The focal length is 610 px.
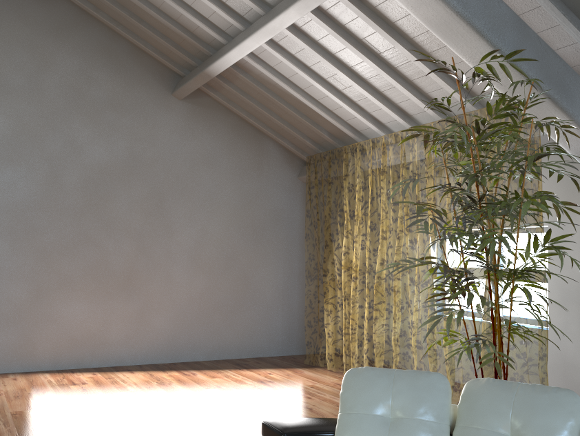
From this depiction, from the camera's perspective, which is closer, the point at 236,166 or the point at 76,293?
the point at 76,293

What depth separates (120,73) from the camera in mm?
7166

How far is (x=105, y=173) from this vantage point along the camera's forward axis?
7.02 metres

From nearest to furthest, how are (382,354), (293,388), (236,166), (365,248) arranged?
(293,388) → (236,166) → (365,248) → (382,354)

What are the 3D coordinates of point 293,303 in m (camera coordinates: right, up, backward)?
(0.04, -1.13, -8.12)

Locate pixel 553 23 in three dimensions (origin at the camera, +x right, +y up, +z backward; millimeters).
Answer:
(1791, 1318, -4220)

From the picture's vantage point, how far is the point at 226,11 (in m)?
5.68

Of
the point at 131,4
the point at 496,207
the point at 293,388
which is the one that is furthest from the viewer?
the point at 131,4

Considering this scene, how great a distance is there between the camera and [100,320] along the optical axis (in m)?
6.90

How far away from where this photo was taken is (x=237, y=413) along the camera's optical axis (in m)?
4.96

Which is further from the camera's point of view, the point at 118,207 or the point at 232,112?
the point at 232,112

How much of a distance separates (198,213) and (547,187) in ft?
13.0

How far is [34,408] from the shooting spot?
4.95 meters

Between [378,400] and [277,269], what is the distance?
5442 mm

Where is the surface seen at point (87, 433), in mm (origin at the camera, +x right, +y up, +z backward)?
(-1439, -1532, -4294)

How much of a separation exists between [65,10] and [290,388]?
4851 mm

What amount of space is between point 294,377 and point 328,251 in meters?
19.0

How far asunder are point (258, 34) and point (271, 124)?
2342 millimetres

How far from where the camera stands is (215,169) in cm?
768

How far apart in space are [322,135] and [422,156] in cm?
794

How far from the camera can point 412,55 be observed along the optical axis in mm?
5079

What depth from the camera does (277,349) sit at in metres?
7.98
